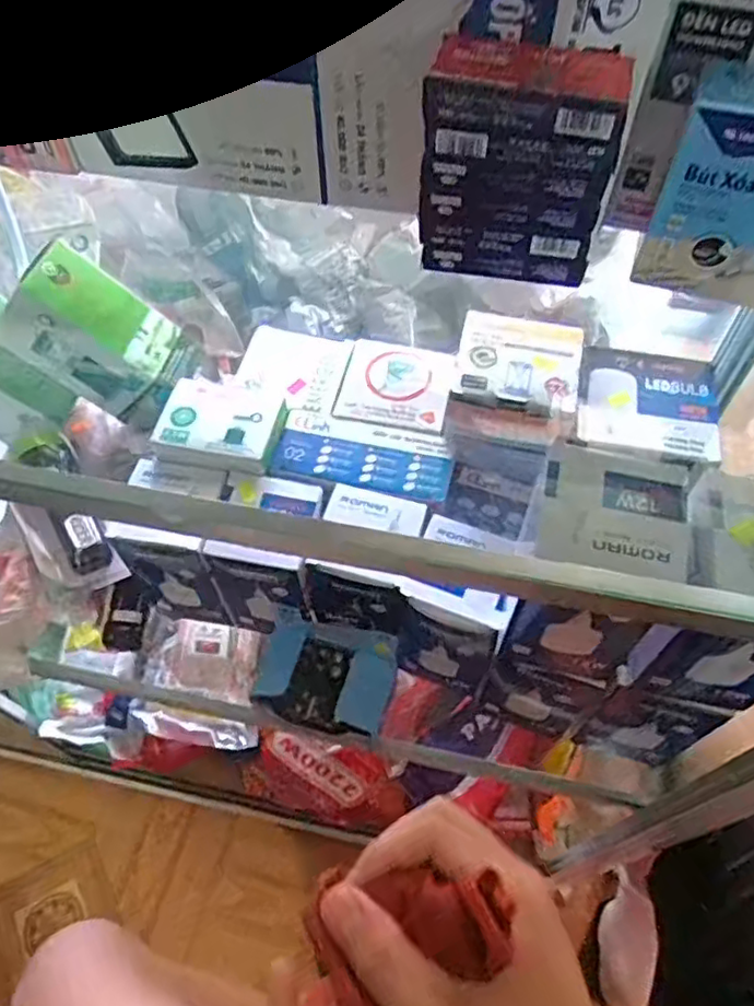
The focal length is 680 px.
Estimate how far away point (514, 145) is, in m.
0.363
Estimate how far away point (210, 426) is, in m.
0.602
